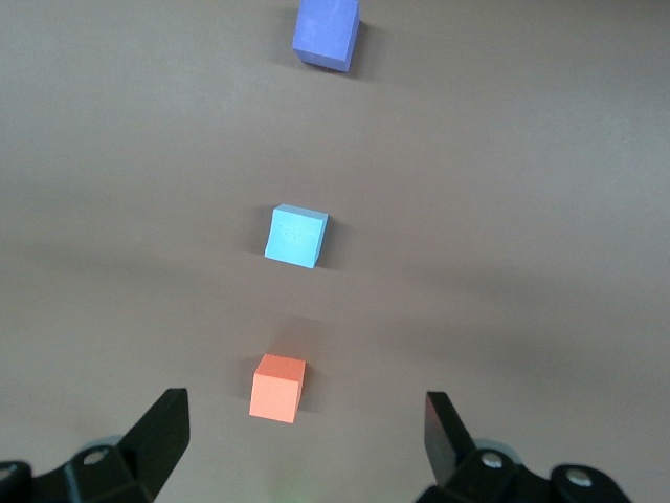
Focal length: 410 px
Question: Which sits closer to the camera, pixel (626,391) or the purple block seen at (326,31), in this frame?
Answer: the purple block seen at (326,31)

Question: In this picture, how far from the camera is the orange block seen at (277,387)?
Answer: approx. 21.0 in

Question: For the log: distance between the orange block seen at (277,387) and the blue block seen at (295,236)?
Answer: approx. 8.1 in

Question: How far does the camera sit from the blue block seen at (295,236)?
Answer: approx. 19.0 in

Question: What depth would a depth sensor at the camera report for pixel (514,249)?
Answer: approx. 20.7 in

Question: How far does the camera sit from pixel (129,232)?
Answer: approx. 21.8 in

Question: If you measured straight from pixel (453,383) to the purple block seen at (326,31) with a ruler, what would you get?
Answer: approx. 18.9 in

